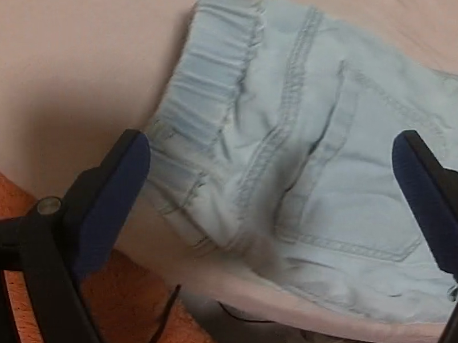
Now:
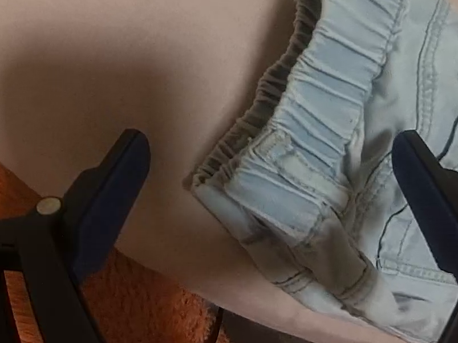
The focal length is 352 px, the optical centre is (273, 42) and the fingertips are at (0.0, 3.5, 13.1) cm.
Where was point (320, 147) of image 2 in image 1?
[196, 132]
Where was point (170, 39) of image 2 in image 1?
[101, 66]
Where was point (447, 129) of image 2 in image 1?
[322, 117]
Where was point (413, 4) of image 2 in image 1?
[277, 19]
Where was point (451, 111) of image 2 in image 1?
[325, 102]
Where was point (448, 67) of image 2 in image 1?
[322, 66]
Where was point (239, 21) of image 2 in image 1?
[151, 48]
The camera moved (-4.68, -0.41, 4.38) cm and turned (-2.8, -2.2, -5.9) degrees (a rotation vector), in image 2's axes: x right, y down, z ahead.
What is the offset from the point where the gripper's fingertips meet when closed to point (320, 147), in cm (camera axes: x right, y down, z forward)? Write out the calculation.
Same point in image 1: (196, 132)
Lens distortion: small
Corrected for the turn = (196, 132) rotated by (2.8, 2.2, 5.9) degrees = (203, 106)
Parallax in x = 203 - 320 = -117 px
Pixels from centre = 203 - 273 = -70 px
Depth = (focal length * move right - pixels from centre * move ahead) / parallax = (352 * (-4.68) - (-70) * 4.38) / (-117) = (-1647.36 - (-306.6)) / (-117) = -1340.76 / (-117) = 11.5 cm
Right of the camera: about 1.6 cm
Down from the camera: about 3.6 cm
From the fingertips = (right, down, depth) - fingertips = (1.6, 3.6, 11.5) - (0.0, 3.5, 13.1) = (1.6, 0.1, -1.6) cm
Between the fingers? yes
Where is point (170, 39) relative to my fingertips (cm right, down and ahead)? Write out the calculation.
Same point in image 1: (101, 66)
Lens distortion: too large to triangulate
Depth: about 13.6 cm
Right of the camera = (x - centre x) * depth / focal length = (170 - 273) * 13.6 / 352 = -4.0 cm
Down from the camera = (y - centre y) * depth / focal length = (39 - 42) * 13.6 / 352 = -0.1 cm
From the fingertips = (right, down, depth) - fingertips = (-4.0, -0.1, 13.6) - (0.0, 3.5, 13.1) = (-4.0, -3.6, 0.5) cm
Between the fingers? no
